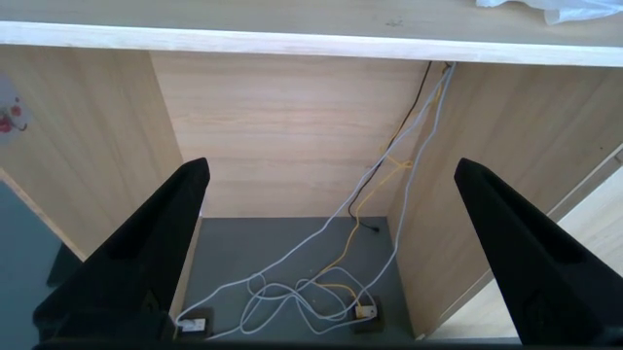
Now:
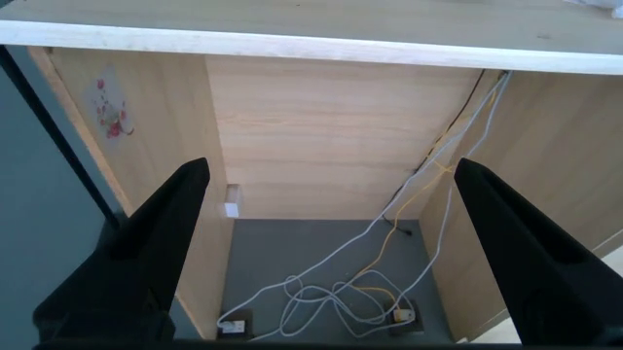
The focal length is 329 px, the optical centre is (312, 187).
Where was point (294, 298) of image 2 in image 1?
[256, 296]
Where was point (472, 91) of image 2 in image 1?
[421, 85]
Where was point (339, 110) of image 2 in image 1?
[290, 107]
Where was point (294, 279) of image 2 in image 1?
[255, 276]
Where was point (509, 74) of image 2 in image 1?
[452, 67]
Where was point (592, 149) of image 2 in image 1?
[518, 140]
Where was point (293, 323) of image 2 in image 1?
[254, 320]
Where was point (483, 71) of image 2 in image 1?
[429, 65]
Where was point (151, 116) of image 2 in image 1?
[63, 111]
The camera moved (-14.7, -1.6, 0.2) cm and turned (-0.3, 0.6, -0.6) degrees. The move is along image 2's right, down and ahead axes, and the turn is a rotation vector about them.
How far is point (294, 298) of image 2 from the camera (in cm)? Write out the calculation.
Same point in image 1: (256, 296)
Lens distortion: small
Corrected for the turn = (256, 296) rotated by (0.3, -0.6, 0.6) degrees = (251, 294)
Shift in x = 251 − 294 = -43 px
Pixels from centre = 251 − 312 = -61 px
Depth = (focal length × move right − pixels from centre × move ahead) / shift = (329 × (-14.7) − (-61) × 0.2) / (-43) = (-4836.3 − (-12.2)) / (-43) = -4824.1 / (-43) = 112.2 cm
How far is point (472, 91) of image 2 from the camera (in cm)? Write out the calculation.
Same point in image 1: (421, 85)
Lens distortion: small
Corrected for the turn = (421, 85) rotated by (0.3, -0.6, 0.6) degrees = (418, 85)
Shift in x = 418 − 472 = -54 px
Pixels from centre = 418 − 312 = 106 px
Depth = (focal length × move right − pixels from centre × move ahead) / shift = (329 × (-14.7) − 106 × 0.2) / (-54) = (-4836.3 − 21.2) / (-54) = -4857.5 / (-54) = 90.0 cm
